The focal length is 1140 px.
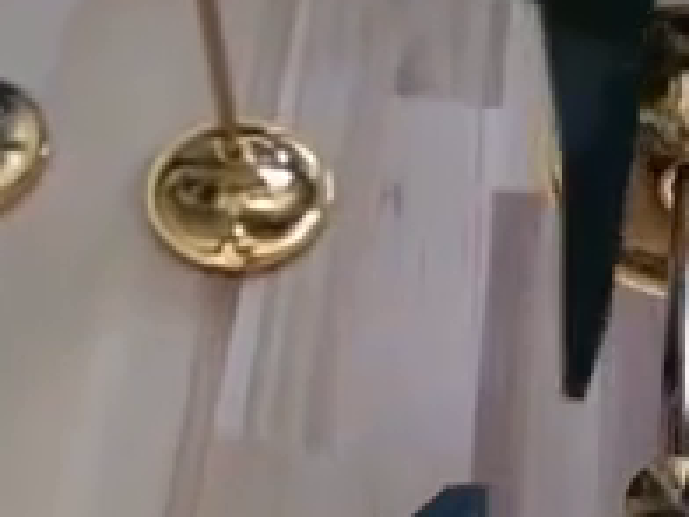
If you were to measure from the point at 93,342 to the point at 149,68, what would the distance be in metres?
0.124

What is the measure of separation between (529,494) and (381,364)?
0.071 m

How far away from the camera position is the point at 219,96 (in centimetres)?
39.4

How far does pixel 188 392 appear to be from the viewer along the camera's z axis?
0.408 meters

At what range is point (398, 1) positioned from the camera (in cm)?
50.3

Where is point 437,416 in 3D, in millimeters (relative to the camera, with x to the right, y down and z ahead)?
(34, 56, 401)

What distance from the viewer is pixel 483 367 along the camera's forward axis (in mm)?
411

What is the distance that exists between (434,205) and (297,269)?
0.194 feet

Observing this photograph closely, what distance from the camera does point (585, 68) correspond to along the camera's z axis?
16.7 centimetres

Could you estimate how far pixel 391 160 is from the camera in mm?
459

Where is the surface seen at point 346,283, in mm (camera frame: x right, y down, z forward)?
(3, 9, 430)

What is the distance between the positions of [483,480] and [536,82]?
0.586 ft

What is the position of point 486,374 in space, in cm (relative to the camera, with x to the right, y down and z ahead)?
(5.2, 4.2, 40.9)

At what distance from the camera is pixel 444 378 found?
409mm

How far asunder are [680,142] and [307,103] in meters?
0.322

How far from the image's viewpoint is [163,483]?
391mm

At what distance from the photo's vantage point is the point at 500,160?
0.459 metres
